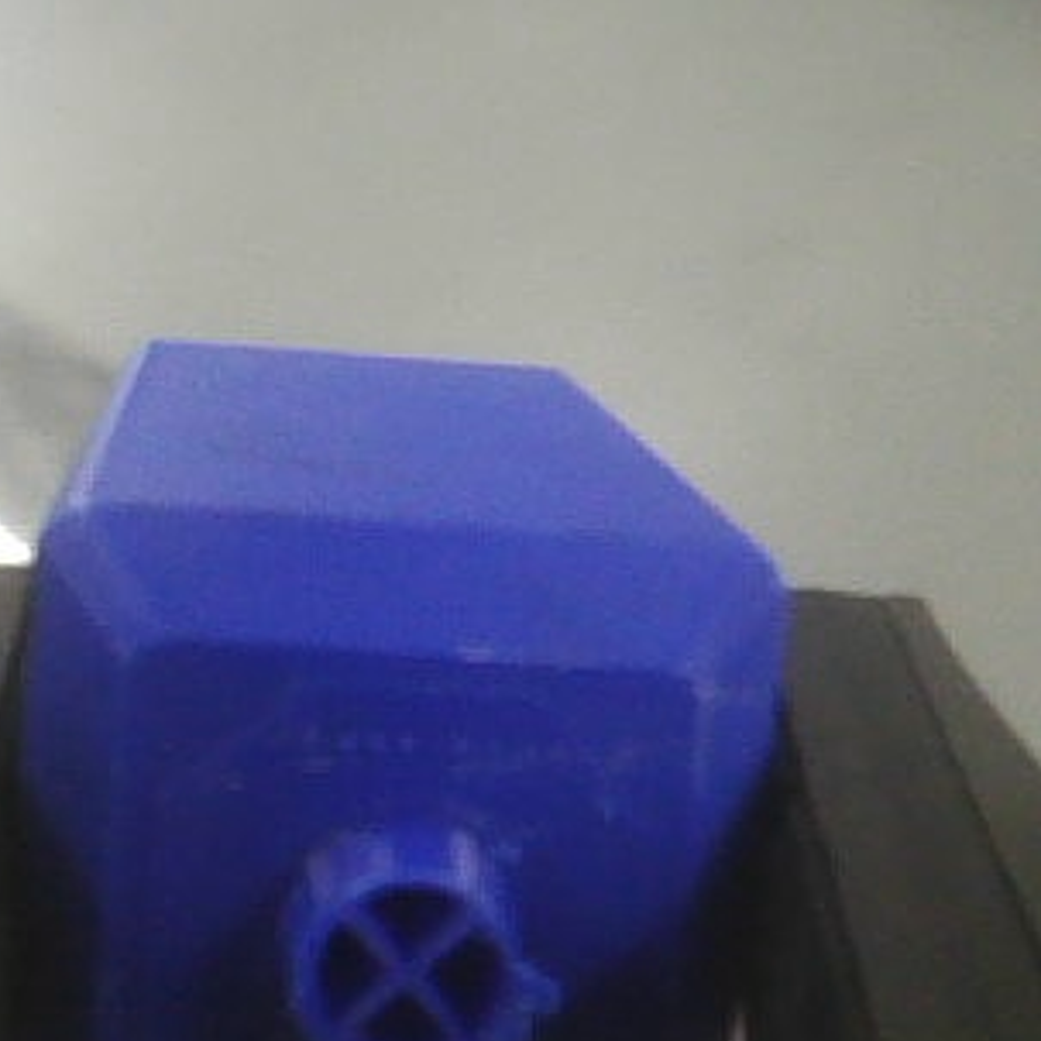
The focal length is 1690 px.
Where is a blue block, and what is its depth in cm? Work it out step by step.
Location: (403, 675)
Edges: (23, 777), (744, 808)
Size in pixels = √((744 − 23)² + (808 − 777)²) = 722 px
Actual size ≈ 4.0 cm
Distance from the camera = focal length × actual size / size in pixels = 1690 × 4.0 / 722 = 9.4 cm
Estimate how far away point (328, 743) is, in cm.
8.8
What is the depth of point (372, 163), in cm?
184.1
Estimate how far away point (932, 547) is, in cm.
142.2
